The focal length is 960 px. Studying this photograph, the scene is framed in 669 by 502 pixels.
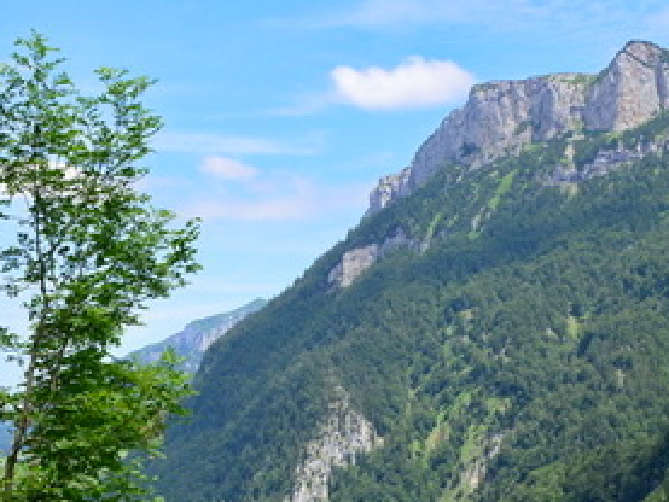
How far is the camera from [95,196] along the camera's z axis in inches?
450

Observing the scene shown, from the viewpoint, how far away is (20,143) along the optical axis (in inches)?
444

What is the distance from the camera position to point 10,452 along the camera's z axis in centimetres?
1131

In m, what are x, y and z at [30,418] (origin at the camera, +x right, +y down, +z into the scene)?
(-3.72, 2.03, 11.27)

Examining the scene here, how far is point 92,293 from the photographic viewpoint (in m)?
11.1

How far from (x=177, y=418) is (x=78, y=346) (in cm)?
150

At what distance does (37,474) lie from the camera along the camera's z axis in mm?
11060

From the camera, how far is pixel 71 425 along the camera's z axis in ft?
35.7

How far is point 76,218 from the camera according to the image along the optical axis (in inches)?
446

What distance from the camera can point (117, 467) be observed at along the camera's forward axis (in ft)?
35.5

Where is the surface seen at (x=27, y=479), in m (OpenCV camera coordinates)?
(-3.69, 2.72, 11.00)

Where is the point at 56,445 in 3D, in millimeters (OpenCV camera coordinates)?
(-3300, 2287, 10941)

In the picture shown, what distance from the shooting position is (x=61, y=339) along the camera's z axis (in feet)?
37.3
